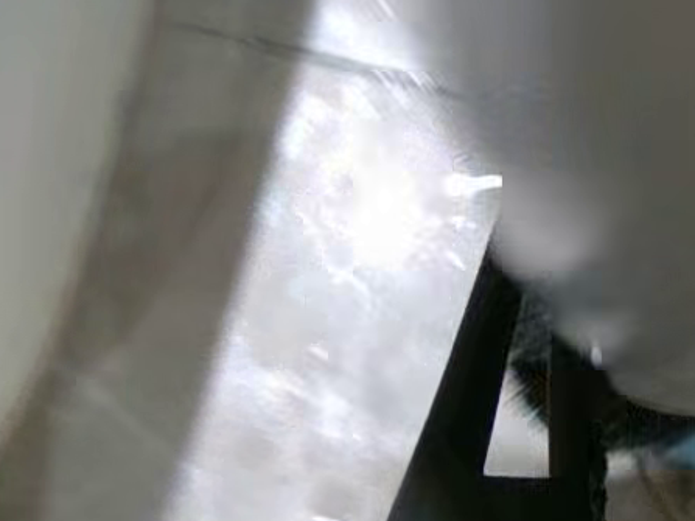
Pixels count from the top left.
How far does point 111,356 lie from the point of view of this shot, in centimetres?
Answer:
53.9
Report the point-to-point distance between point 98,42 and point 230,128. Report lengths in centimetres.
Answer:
7.4
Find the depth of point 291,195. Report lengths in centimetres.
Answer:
52.7
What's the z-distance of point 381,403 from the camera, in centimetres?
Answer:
52.4
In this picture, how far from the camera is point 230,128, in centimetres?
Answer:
53.2
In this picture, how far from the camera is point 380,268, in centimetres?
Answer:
52.2
